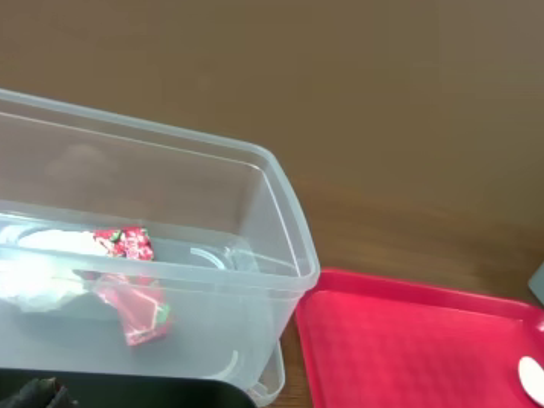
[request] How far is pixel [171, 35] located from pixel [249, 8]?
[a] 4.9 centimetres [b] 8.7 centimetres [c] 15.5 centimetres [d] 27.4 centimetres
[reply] b
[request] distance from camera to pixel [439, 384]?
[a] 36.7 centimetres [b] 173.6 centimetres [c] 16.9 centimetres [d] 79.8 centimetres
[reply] a
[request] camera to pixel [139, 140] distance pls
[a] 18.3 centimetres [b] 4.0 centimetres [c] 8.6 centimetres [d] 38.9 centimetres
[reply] d
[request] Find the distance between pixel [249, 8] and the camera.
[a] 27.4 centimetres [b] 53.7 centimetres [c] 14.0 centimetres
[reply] b
